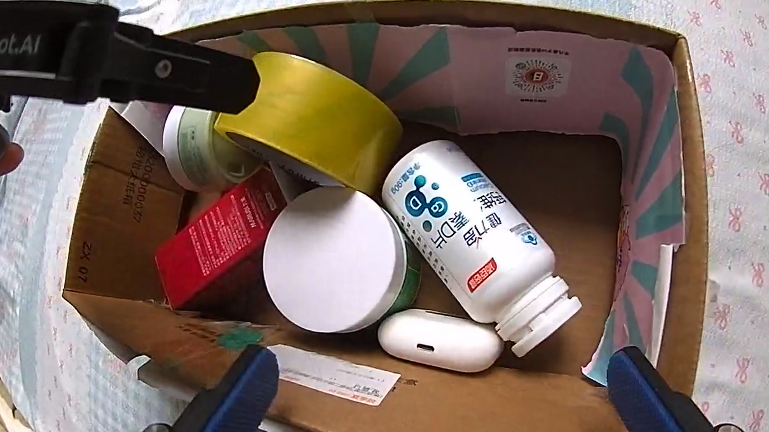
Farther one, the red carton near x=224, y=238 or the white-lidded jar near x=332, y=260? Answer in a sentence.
I think the red carton.

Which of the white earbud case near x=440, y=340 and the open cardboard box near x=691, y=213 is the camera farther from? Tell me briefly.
The white earbud case.

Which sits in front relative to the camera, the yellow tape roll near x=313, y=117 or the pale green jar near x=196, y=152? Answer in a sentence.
The yellow tape roll is closer.

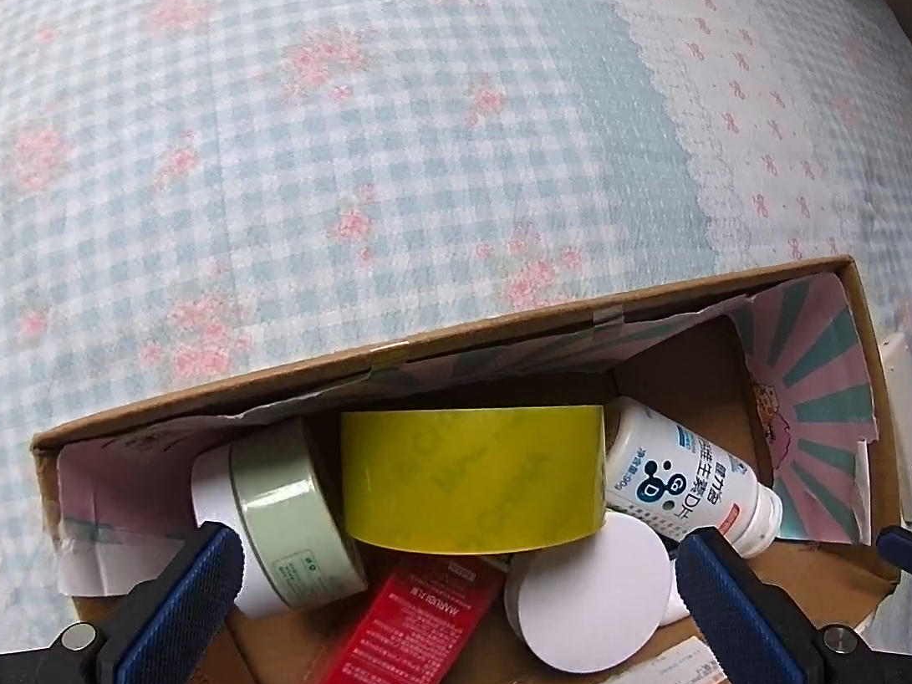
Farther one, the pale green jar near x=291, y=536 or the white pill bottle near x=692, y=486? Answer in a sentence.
I think the white pill bottle.

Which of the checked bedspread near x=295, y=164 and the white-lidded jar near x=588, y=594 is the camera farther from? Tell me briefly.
The checked bedspread.

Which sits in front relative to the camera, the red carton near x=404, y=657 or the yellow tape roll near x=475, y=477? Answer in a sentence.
The yellow tape roll is closer.

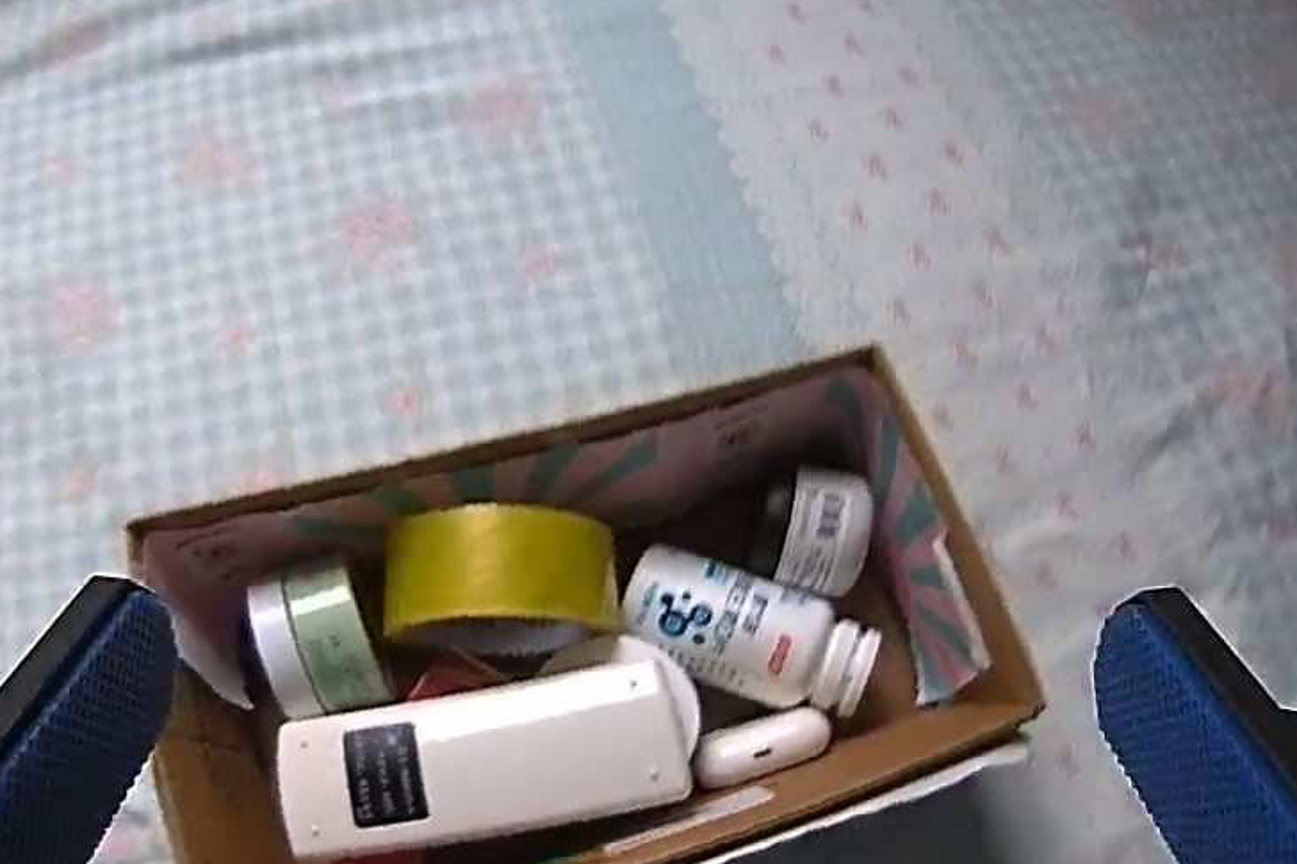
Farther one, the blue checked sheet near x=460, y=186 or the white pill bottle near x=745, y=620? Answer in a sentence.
I think the blue checked sheet.

